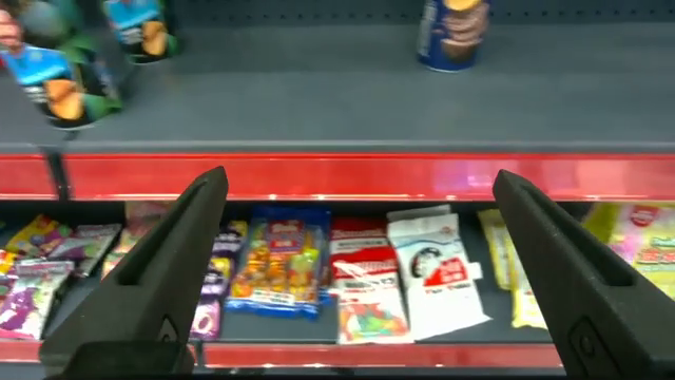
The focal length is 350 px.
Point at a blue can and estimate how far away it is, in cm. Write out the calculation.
Pixel: (454, 25)
Edges: (419, 35), (482, 35)
Apparent span = 482 - 419 = 63 px
Physical span ≈ 6.7 cm
Depth = focal length · physical span / apparent span = 350 · 6.7 / 63 = 37.2 cm
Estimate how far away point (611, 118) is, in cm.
31.4
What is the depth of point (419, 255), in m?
0.65
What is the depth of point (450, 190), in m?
0.29
